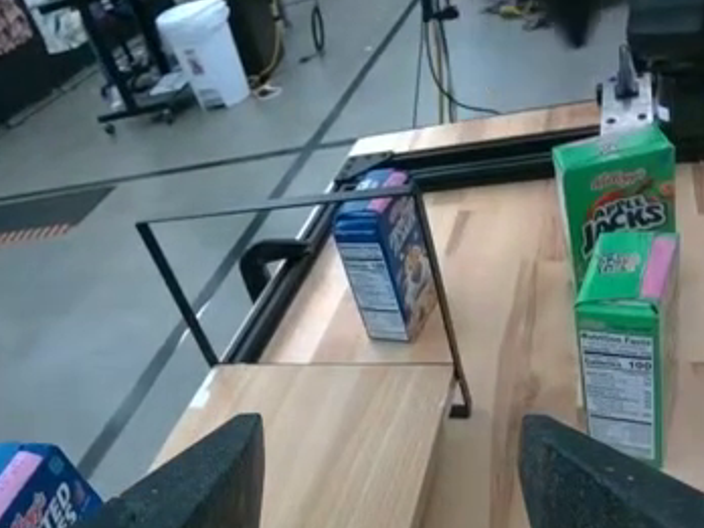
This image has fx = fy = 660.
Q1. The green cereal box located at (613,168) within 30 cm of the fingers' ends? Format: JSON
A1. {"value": false}

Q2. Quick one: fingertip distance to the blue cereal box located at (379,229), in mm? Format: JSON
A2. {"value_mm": 381}

